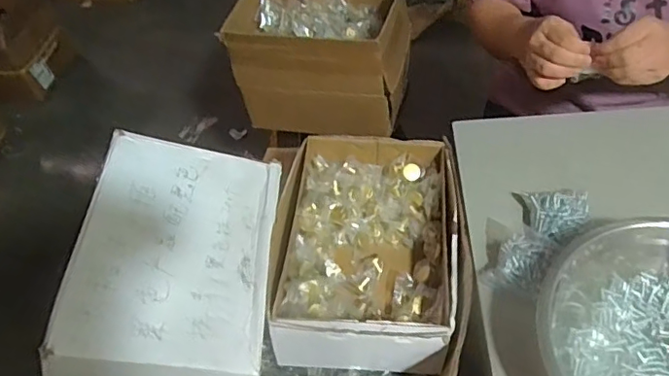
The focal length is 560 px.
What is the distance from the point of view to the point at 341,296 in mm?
656

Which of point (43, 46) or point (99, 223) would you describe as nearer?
point (99, 223)

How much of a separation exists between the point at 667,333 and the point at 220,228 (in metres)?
0.48

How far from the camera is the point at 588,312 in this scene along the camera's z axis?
535 mm

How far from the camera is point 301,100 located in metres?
1.11

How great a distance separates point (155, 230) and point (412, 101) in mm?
1712

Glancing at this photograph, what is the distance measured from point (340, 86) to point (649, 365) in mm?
746

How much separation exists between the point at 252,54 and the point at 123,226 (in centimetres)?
51.9

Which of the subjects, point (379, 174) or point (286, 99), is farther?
point (286, 99)

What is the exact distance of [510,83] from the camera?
95.5cm

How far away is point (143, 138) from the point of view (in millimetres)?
681

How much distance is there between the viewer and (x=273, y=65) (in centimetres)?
104.9

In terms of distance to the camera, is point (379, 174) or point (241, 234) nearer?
point (241, 234)

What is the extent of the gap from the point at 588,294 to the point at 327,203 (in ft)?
1.06

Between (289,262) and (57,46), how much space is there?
5.888 ft

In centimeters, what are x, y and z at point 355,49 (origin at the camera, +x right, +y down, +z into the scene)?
(3.8, -24.6, 98.2)

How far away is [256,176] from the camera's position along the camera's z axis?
69.7cm

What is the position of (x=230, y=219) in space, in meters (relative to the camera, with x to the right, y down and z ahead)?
(-0.118, 0.036, 0.654)

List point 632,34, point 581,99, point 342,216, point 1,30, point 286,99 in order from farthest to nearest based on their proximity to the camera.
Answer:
1. point 1,30
2. point 286,99
3. point 581,99
4. point 342,216
5. point 632,34

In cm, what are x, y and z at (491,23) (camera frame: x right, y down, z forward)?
(23.3, -24.4, 80.7)

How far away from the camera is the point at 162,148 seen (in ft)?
2.23

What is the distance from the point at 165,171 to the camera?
0.66 meters

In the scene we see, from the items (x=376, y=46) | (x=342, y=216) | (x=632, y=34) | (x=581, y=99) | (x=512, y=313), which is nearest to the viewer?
(x=512, y=313)
